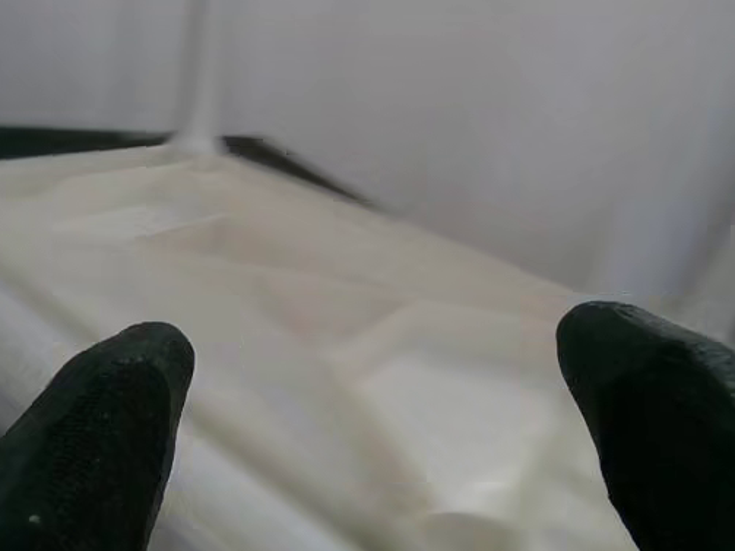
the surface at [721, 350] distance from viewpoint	7 cm
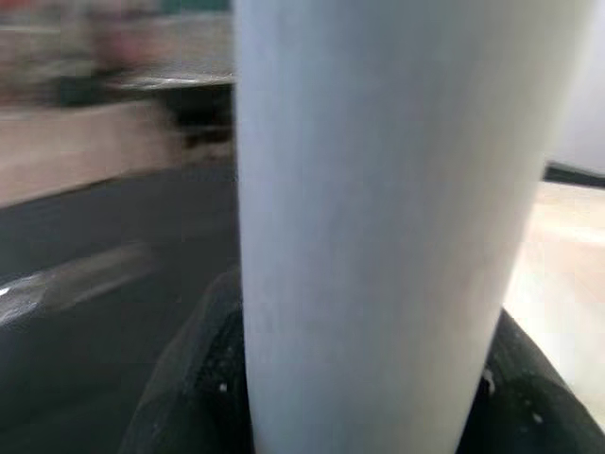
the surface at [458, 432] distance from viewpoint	6 cm
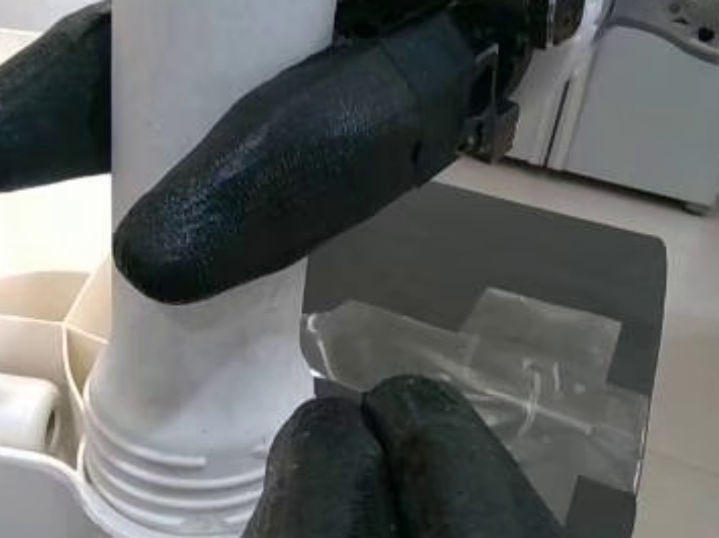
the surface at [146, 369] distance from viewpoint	19 cm
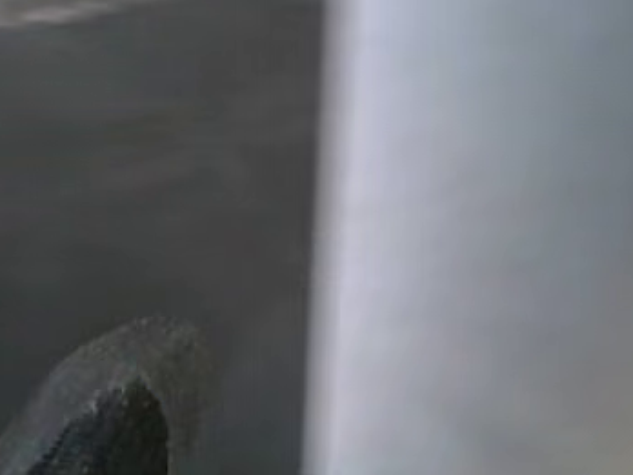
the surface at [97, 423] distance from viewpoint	7 cm
